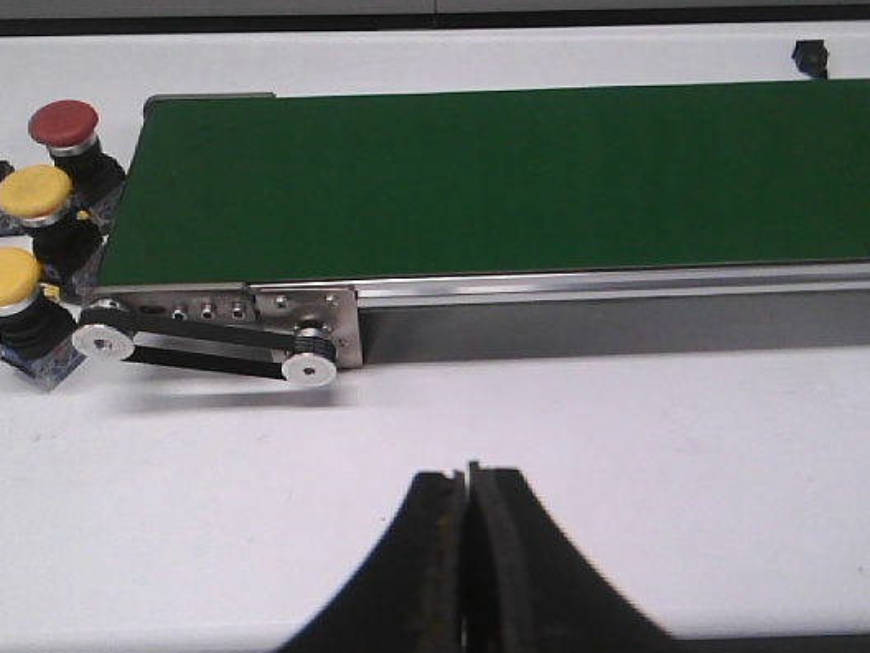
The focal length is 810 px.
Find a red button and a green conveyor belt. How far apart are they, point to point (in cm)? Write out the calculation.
Red button: at (65, 126), depth ≈ 46.7 cm
Green conveyor belt: at (559, 170), depth ≈ 45.0 cm
Gap across the image ≈ 28.3 cm
Depth gap = 46.7 - 45.0 = 1.7 cm
Total distance = √(gap across the image² + depth gap²) = √(28.3² + 1.7²) = 28.4 cm
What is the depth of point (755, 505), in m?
0.404
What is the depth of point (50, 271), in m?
0.464
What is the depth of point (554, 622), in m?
0.077
